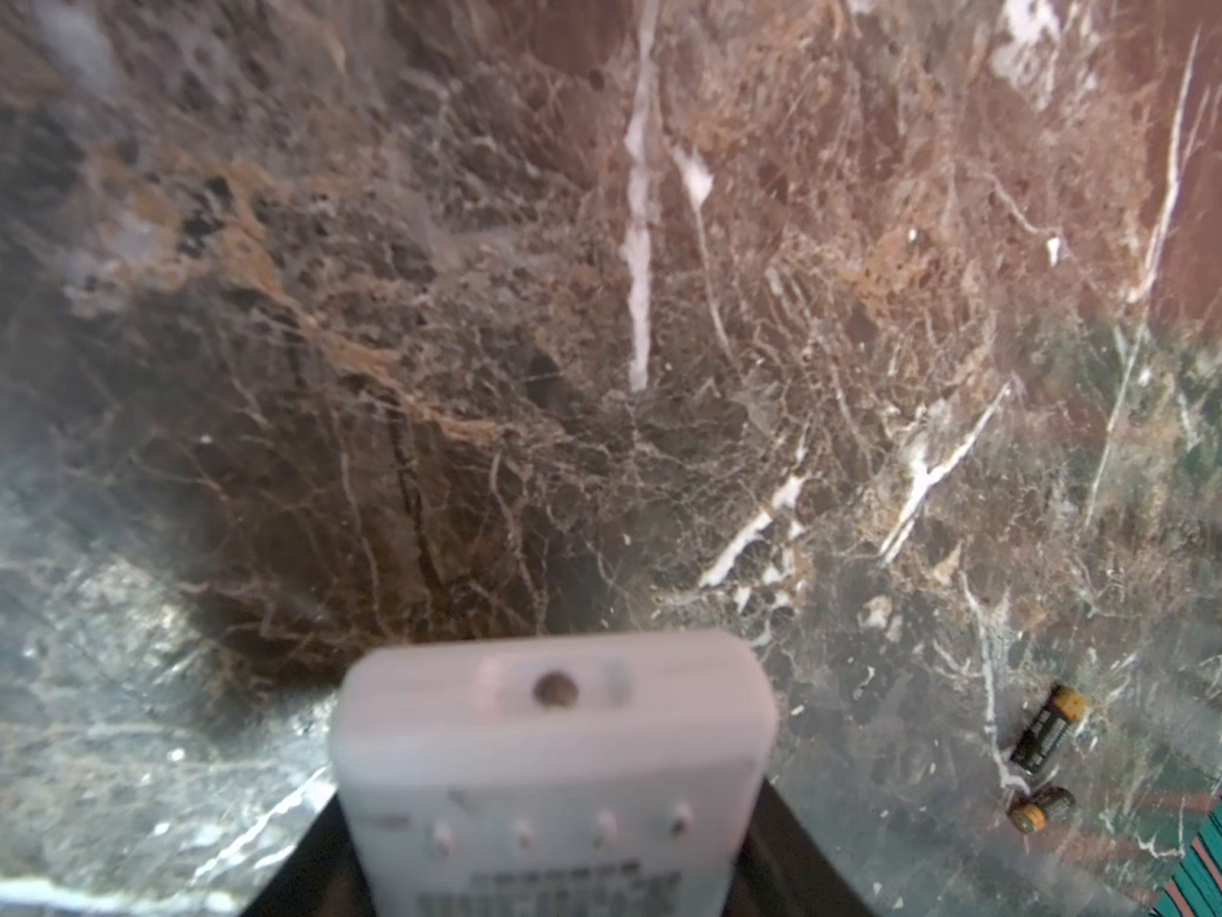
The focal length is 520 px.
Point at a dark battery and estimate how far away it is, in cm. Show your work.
Position in the image: (1062, 711)
Opposite edges: (1023, 769), (1076, 690)
Apparent size = sqrt((1076 - 1023)^2 + (769 - 690)^2) = 95 px
True size: about 4.3 cm
Depth = focal length * true size / apparent size = 520 * 4.3 / 95 = 23.5 cm
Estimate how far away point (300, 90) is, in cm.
7.6
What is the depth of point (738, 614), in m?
0.143
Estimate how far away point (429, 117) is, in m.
0.084
